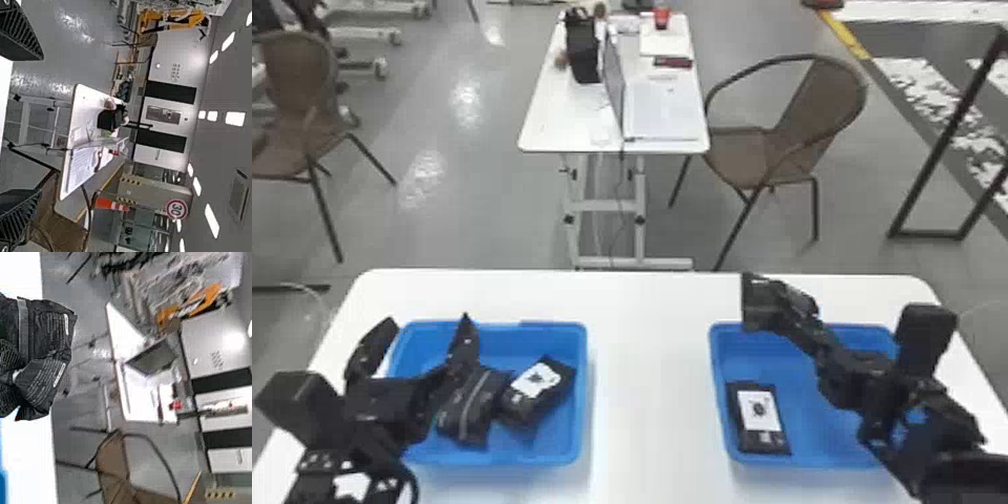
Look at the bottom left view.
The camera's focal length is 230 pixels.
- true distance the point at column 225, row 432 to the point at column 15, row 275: 8.33m
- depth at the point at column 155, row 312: 6.30m
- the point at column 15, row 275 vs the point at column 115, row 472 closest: The point at column 15, row 275
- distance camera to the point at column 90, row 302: 2.74m
